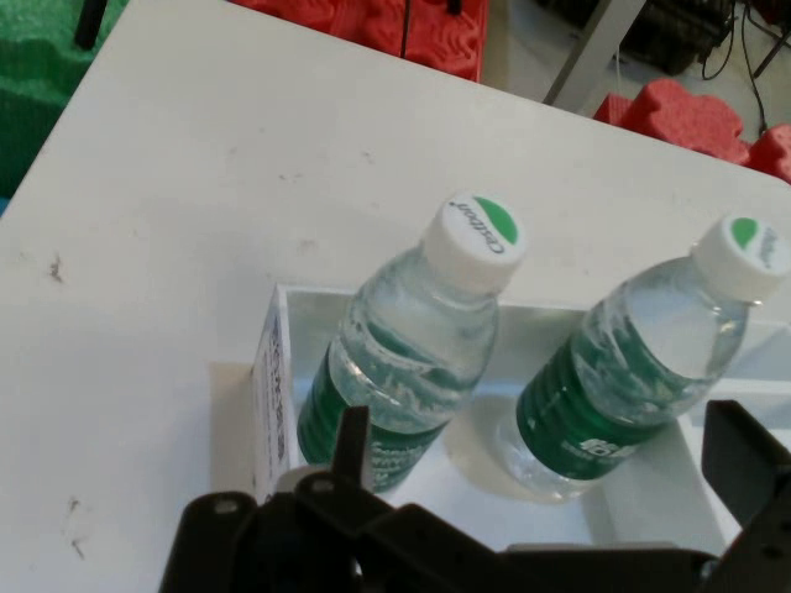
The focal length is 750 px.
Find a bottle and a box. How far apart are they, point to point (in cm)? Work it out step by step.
Bottle: at (410, 349), depth: about 26.5 cm
Box: at (655, 499), depth: about 37.5 cm
Difference across the image: about 14.9 cm
Depth difference = 37.5 - 26.5 = 11.0 cm
Distance = sqrt(difference across the image^2 + depth difference^2) = sqrt(14.9^2 + 11.0^2) = 18.5 cm
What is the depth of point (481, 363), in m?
0.283
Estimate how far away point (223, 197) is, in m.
0.474
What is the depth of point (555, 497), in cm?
39.9
